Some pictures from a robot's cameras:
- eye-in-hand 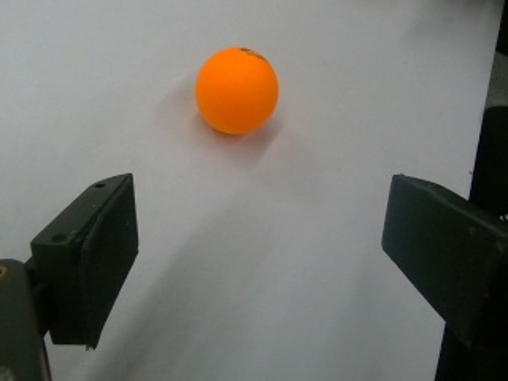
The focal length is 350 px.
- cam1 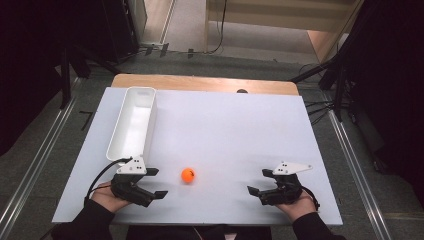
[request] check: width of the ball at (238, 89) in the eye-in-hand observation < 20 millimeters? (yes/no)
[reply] No
